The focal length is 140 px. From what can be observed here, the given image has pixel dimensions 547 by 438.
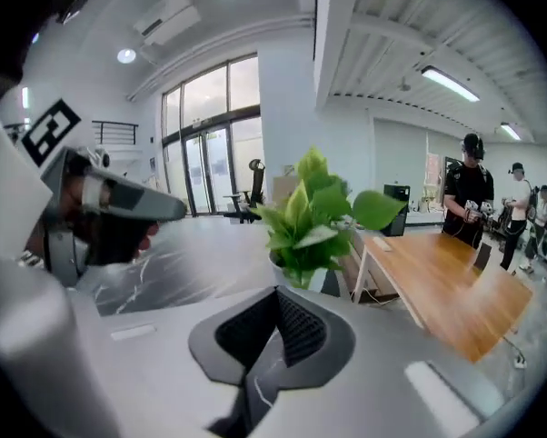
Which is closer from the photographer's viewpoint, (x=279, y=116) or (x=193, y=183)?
(x=279, y=116)

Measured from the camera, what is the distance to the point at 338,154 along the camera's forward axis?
2528 millimetres

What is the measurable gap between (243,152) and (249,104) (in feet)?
3.948

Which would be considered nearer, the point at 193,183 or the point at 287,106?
the point at 287,106

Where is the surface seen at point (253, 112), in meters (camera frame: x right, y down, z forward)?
(-0.510, -2.567, 2.815)

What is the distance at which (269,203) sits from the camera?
2.792 meters

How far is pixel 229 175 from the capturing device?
11.336 feet

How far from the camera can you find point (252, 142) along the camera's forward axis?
3.108 metres

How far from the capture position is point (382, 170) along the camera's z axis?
243.8 cm

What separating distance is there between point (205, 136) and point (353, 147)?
368.1cm

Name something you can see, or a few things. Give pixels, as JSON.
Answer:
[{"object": "plant", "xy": [312, 222]}, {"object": "white pot", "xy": [280, 276]}]

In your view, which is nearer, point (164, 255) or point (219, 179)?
point (164, 255)

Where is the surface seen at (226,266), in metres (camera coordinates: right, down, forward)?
(-0.141, 0.142, 0.388)

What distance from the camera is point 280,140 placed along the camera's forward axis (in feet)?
8.816

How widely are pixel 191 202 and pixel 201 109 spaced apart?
8.898ft

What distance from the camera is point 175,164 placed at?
11.951 ft

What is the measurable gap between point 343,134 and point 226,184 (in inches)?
120.82

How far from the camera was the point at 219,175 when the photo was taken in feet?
11.540
